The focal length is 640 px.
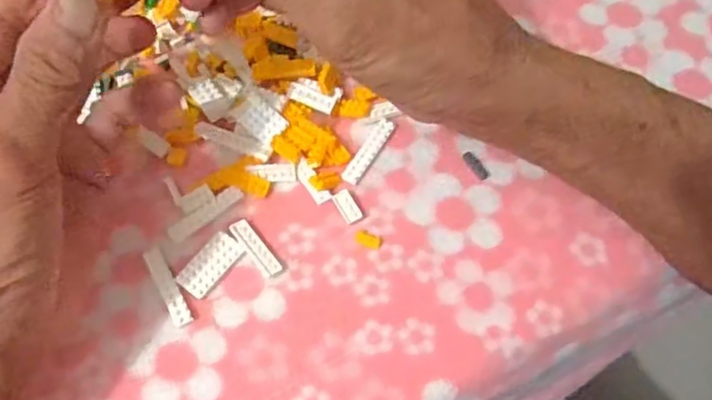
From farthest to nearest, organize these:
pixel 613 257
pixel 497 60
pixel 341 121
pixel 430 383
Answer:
pixel 341 121
pixel 613 257
pixel 430 383
pixel 497 60

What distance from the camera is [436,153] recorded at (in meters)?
0.33

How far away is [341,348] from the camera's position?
27.8cm

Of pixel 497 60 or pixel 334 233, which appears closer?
pixel 497 60

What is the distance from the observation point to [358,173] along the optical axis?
0.32 m

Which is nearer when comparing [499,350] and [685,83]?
[499,350]

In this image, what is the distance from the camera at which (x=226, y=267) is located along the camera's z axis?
293mm

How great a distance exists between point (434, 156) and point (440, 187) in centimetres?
1.8

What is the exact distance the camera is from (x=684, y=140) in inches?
9.81

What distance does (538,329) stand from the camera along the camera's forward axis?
0.29 metres

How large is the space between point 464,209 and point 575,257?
5.5 centimetres

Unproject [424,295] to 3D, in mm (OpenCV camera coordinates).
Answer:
(31, 44, 291)

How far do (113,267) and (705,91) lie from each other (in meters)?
0.31

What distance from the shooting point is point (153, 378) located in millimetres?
271

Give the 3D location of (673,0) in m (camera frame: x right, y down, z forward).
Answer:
(0.171, -0.107, 0.367)

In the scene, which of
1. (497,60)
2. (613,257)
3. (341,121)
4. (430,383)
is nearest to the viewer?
(497,60)

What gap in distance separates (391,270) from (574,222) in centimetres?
9.0

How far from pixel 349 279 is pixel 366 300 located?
0.041 ft

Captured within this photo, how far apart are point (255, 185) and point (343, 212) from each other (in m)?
0.05

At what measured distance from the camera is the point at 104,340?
277mm

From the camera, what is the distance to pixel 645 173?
260 mm

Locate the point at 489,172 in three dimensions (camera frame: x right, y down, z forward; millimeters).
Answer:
(65, -13, 321)

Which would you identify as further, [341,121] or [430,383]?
[341,121]
